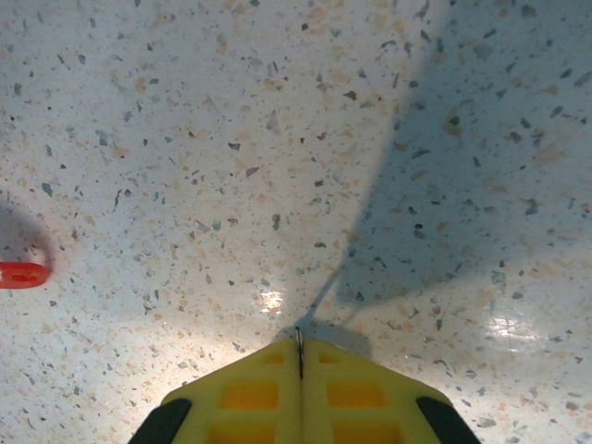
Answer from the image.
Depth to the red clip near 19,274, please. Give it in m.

about 0.112 meters

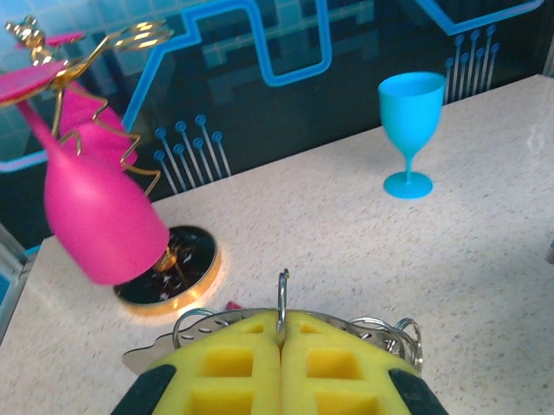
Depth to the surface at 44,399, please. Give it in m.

about 0.378 meters

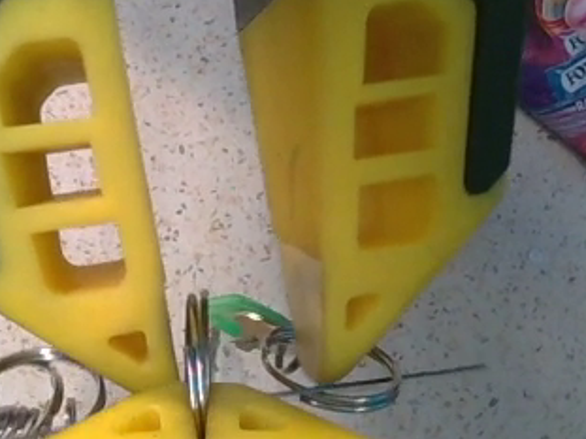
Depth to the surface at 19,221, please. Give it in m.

about 0.087 meters

